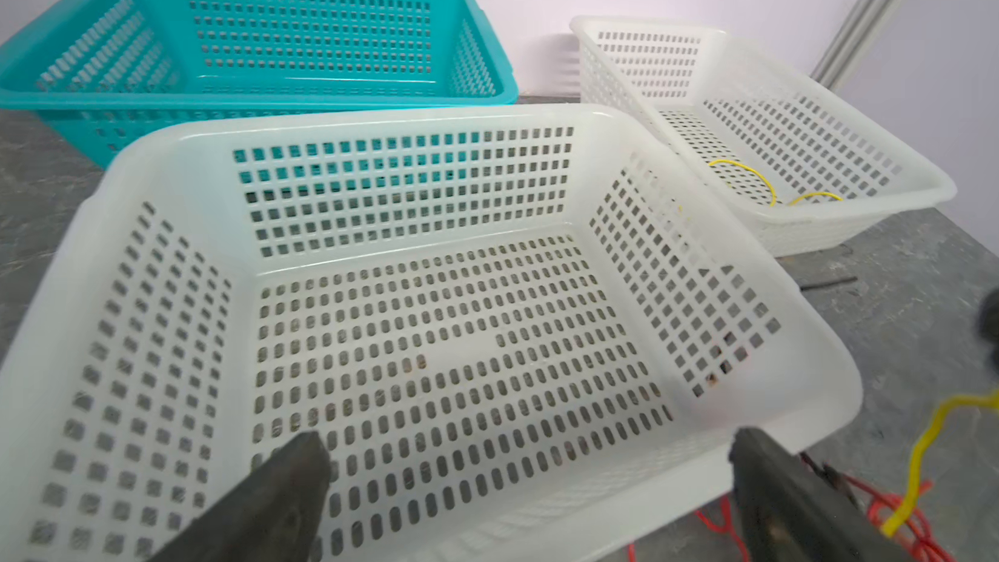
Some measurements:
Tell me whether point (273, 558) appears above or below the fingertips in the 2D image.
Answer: below
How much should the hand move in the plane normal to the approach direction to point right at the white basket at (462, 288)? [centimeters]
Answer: left: 4.3; down: 10.0
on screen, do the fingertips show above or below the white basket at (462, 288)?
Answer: below
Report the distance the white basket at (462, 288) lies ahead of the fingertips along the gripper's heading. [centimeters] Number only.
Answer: 20.8
